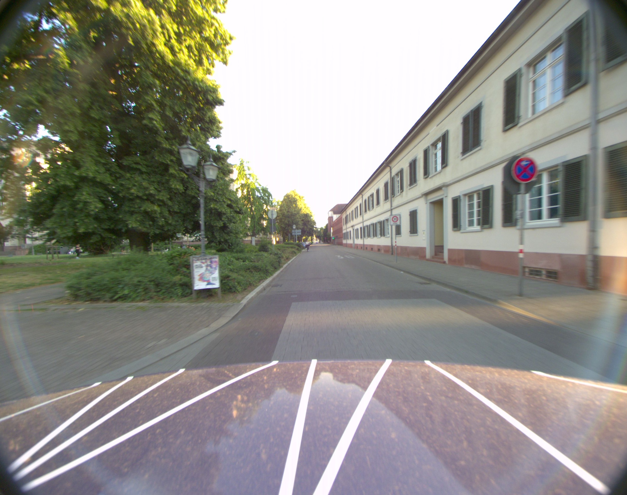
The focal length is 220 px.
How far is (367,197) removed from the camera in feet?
91.7

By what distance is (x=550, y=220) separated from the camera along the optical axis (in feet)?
21.4

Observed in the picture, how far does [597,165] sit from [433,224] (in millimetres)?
7833

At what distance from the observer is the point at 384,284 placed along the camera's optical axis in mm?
8509

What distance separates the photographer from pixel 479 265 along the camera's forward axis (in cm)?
910

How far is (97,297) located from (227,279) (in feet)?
10.5

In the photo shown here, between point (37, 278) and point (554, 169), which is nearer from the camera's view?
point (554, 169)

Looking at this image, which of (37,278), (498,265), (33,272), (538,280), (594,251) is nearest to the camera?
(594,251)

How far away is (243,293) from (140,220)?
7.30 metres

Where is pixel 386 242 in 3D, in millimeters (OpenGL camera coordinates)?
(6877, 685, -21048)

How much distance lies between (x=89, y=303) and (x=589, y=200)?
12.9 metres

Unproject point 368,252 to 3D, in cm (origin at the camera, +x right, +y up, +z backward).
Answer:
(609, -26, -2482)

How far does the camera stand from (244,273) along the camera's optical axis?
9111 mm

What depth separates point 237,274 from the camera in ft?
29.3

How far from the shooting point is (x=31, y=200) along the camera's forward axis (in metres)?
9.48

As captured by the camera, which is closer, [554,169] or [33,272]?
[554,169]

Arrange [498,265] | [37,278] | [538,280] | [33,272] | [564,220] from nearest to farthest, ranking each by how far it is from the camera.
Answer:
[564,220], [538,280], [498,265], [37,278], [33,272]

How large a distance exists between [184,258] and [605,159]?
483 inches

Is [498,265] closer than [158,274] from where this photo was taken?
No

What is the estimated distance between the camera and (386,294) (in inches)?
275

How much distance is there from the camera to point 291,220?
5171 centimetres

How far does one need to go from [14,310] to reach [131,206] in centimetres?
609

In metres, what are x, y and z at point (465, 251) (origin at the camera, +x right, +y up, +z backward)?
(6.82, -0.07, -9.96)
